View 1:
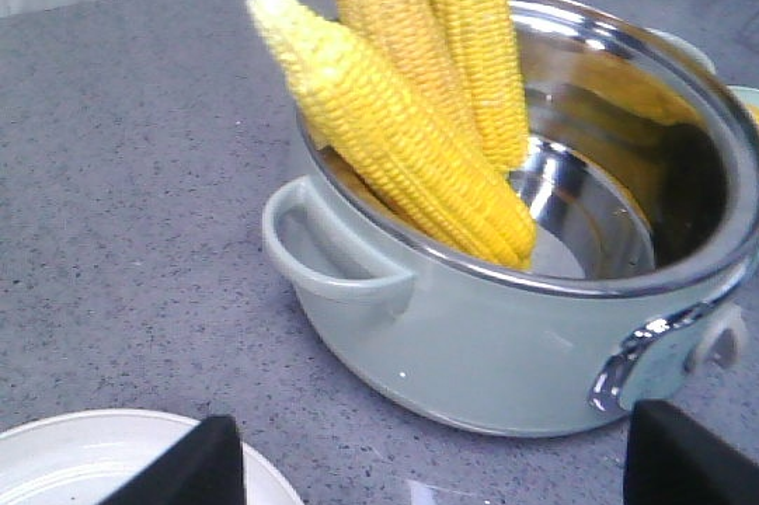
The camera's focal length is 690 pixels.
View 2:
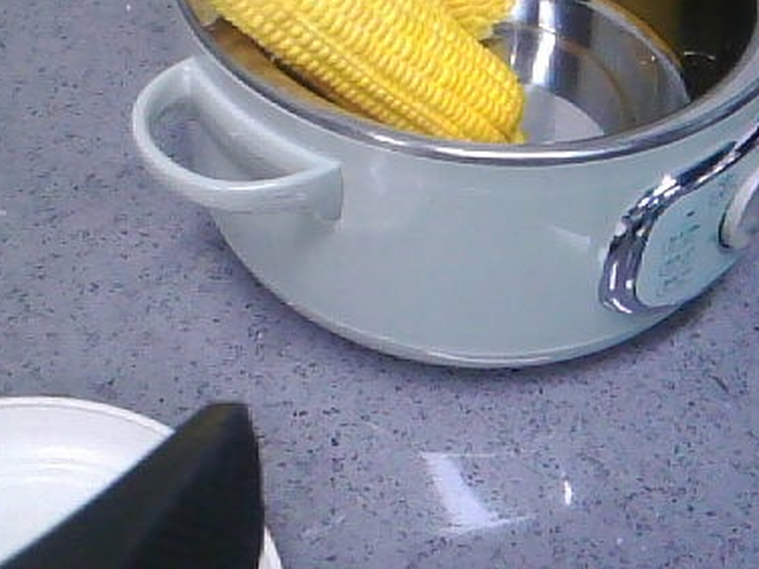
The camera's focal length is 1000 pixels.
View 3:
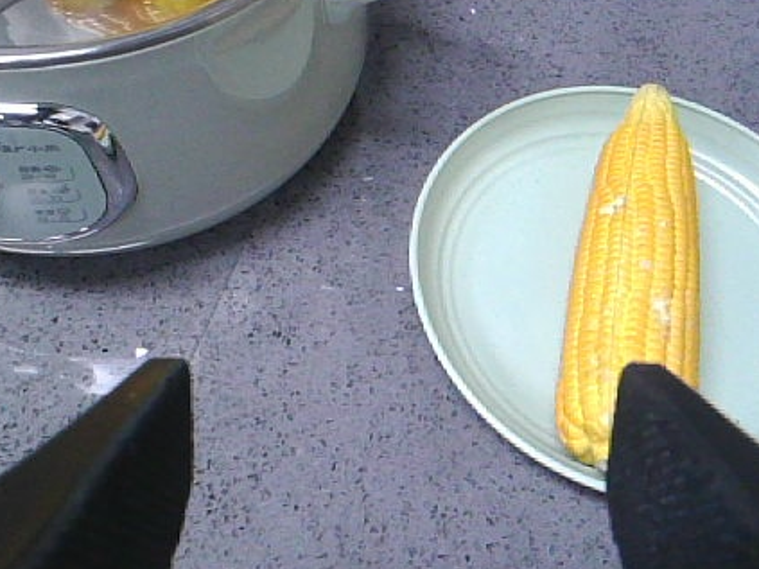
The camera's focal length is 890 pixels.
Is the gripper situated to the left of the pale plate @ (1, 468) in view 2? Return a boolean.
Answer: false
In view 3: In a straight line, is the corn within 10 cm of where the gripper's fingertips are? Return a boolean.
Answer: false
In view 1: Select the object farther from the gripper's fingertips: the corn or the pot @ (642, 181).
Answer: the pot
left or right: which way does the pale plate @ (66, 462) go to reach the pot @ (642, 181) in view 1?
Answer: right
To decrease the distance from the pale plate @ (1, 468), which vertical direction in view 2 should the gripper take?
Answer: down
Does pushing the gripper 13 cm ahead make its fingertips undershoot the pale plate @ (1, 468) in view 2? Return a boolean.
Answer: true
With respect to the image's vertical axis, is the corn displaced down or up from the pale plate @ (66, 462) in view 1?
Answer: up
